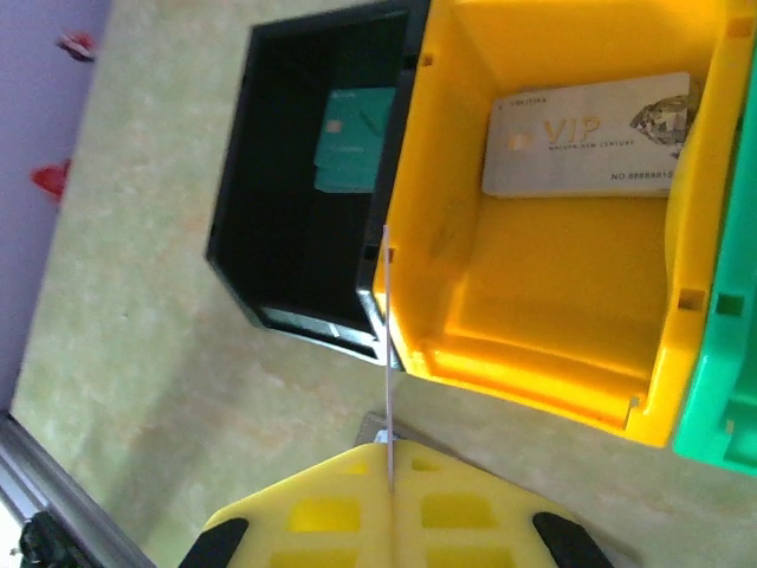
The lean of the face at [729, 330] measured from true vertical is 87°.
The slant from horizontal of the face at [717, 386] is 50°.
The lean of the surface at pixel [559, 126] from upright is 88°.
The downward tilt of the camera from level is 58°.
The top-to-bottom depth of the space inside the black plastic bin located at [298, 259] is 8cm.
